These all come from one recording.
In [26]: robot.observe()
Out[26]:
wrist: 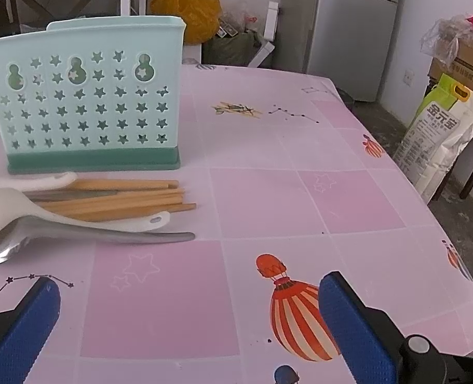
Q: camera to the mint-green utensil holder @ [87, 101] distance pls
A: I'd estimate 248 mm.
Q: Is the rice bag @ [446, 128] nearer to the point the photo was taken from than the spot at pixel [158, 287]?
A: no
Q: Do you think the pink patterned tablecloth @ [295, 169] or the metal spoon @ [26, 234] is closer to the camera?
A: It looks like the metal spoon is nearer.
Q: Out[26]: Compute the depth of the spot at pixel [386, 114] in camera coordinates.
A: About 1930 mm from the camera.
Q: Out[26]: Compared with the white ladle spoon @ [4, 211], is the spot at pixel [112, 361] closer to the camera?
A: yes
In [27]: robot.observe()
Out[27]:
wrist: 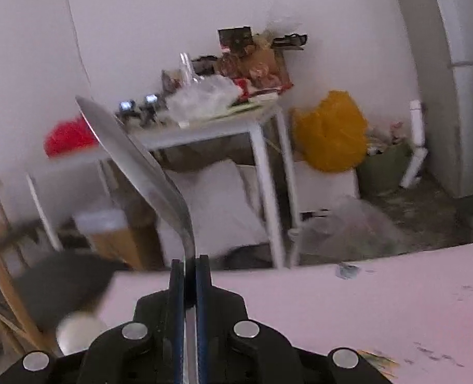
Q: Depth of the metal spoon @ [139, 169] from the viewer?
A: It's 95 mm away.
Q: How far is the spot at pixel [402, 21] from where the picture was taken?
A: The depth is 1648 mm.
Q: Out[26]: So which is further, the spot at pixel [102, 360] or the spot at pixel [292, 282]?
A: The spot at pixel [292, 282], I'd say.
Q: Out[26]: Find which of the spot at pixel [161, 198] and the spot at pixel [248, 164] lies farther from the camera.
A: It would be the spot at pixel [248, 164].
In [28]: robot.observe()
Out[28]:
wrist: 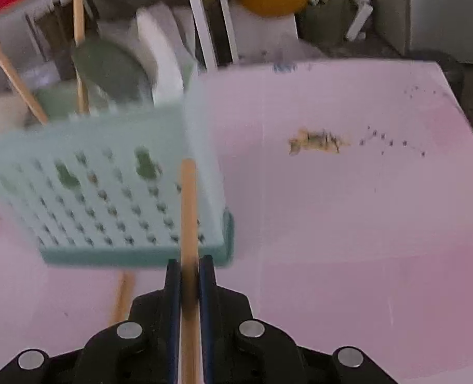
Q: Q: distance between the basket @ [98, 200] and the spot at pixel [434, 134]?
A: They're about 354 mm apart.
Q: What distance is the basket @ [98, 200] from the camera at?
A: Around 200 mm.
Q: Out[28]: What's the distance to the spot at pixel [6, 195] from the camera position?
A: The spot at pixel [6, 195] sits about 199 mm away.
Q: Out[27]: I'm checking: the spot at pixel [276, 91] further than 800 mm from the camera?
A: yes
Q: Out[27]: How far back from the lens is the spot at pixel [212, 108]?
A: Approximately 1011 mm.
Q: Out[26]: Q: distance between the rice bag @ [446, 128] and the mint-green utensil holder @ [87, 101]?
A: It's about 1228 mm.
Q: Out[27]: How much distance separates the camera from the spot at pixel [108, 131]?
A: That's 91 mm.
